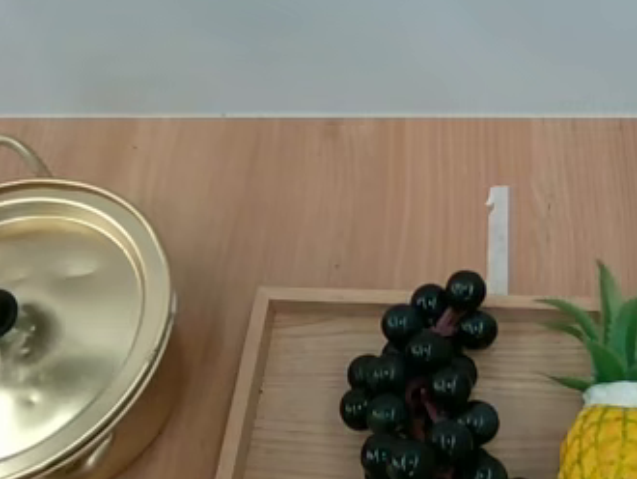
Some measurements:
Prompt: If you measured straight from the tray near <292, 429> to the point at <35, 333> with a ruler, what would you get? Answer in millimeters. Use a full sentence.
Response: Taking depth into account, the tray near <292, 429> and the point at <35, 333> are 128 millimeters apart.

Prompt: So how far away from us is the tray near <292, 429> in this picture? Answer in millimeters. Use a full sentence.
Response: Along the camera's viewing axis, the tray near <292, 429> is 384 millimeters out.

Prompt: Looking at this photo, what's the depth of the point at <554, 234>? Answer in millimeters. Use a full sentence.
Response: From the viewpoint of this photo, the point at <554, 234> is 430 millimeters away.

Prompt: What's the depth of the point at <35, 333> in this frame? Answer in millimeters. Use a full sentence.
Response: The distance from the camera to the point at <35, 333> is 368 millimeters.

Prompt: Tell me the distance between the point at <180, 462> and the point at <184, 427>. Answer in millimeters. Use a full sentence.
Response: The point at <180, 462> and the point at <184, 427> are 19 millimeters apart.

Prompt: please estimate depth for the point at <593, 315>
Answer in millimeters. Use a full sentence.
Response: Along the camera's viewing axis, the point at <593, 315> is 373 millimeters out.

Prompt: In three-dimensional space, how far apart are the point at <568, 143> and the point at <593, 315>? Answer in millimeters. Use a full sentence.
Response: The distance separating the point at <568, 143> and the point at <593, 315> is roughly 138 millimeters.

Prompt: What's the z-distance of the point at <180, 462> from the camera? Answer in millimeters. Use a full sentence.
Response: The camera sees the point at <180, 462> at a depth of 396 millimeters.

